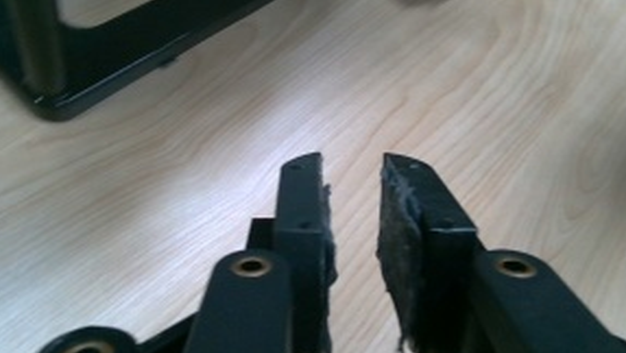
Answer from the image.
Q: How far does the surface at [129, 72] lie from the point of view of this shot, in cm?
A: 22.8 cm
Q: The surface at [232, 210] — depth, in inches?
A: 8.9 in
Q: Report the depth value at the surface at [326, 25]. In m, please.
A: 0.305 m
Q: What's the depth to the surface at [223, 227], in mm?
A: 220 mm
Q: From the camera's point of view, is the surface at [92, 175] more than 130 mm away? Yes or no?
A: yes
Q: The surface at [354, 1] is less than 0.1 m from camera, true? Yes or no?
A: no
